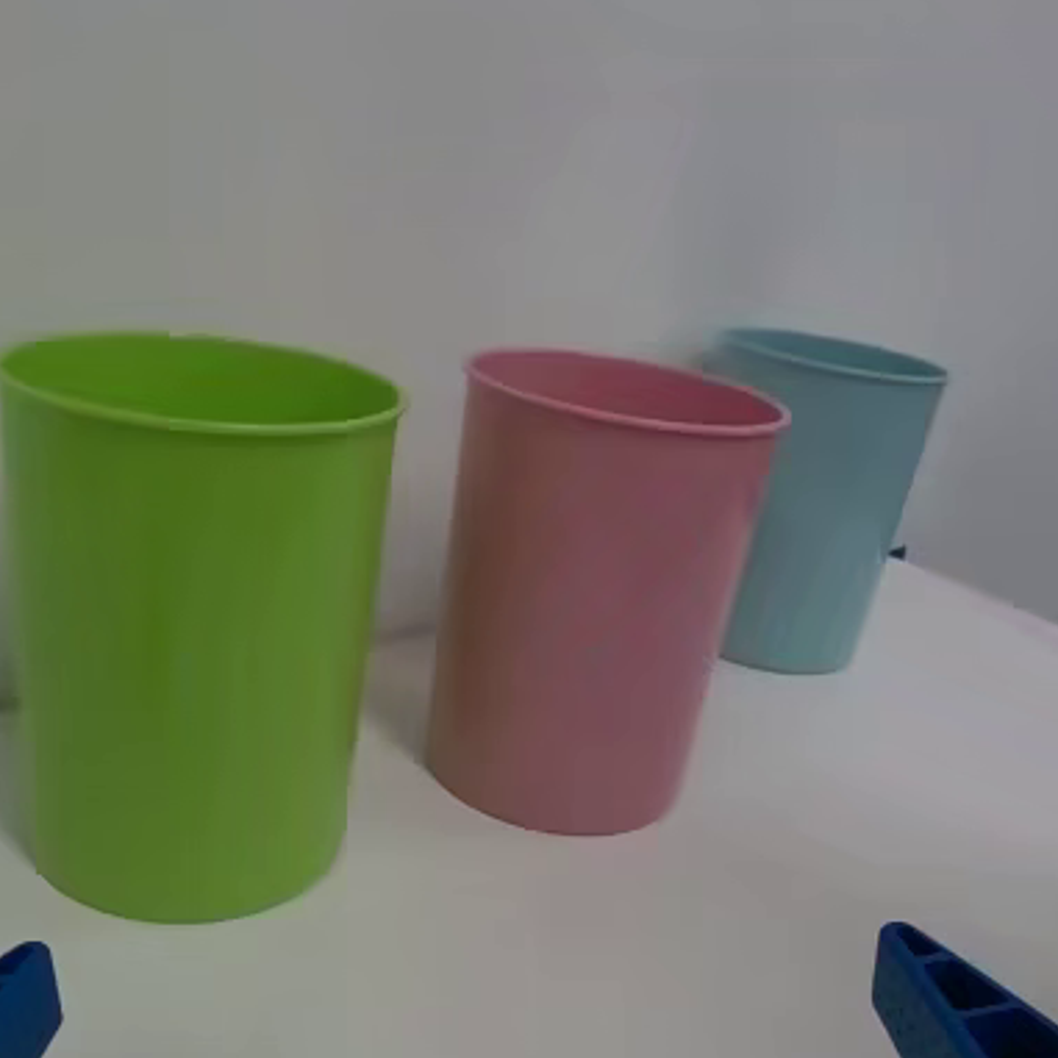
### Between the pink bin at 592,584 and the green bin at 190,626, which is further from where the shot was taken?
pink bin

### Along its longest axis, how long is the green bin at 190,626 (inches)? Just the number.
10.4

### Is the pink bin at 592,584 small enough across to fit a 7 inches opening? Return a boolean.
True

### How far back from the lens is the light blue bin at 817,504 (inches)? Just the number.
29.4

